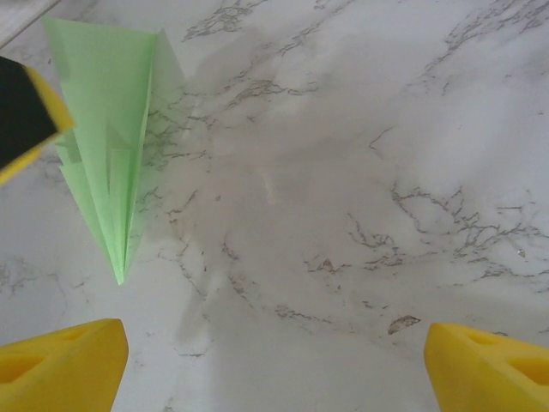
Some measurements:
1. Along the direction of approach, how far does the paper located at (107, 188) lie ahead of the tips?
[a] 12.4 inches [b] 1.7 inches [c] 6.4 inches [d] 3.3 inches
[c]
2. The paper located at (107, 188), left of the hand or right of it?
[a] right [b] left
[b]
